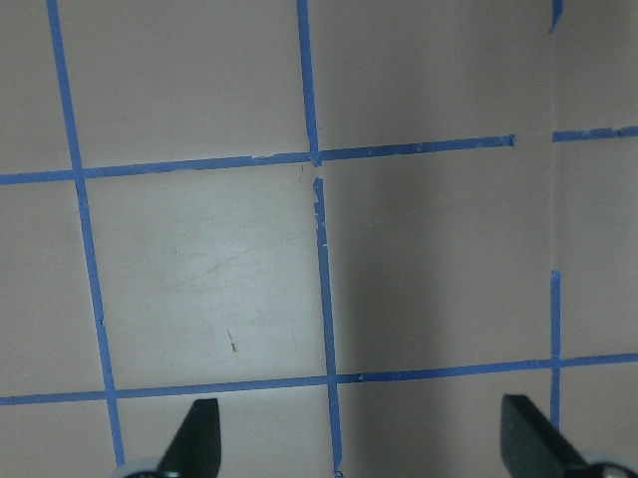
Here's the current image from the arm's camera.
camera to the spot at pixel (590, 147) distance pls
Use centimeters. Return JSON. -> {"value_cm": 45.9}
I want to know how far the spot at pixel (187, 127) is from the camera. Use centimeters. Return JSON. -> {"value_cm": 45.8}
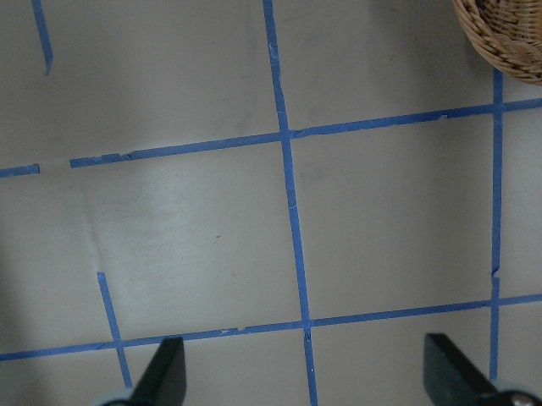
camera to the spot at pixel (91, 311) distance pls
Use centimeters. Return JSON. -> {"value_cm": 50.1}
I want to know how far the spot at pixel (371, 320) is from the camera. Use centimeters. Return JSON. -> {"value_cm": 49.8}
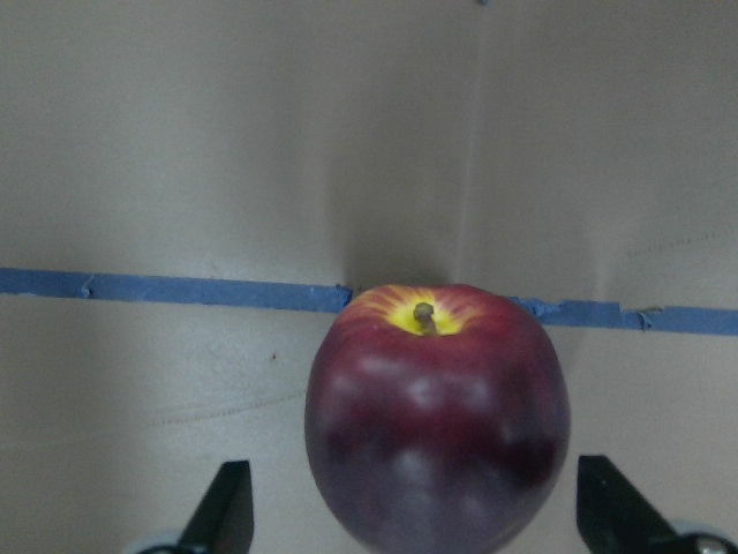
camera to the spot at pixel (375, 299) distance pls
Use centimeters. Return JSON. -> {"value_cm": 16.0}
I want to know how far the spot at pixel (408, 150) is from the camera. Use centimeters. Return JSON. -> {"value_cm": 17.7}
